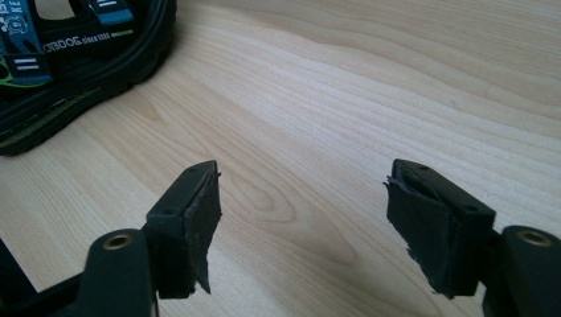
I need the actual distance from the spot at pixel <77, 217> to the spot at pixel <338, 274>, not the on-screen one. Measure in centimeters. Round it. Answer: approximately 16 centimeters
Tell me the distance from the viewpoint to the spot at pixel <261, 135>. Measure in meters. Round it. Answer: approximately 0.18 meters
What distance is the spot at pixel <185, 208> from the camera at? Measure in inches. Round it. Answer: approximately 3 inches
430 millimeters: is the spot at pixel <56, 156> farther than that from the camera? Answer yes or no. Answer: no
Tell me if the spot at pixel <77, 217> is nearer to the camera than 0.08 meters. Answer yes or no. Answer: no
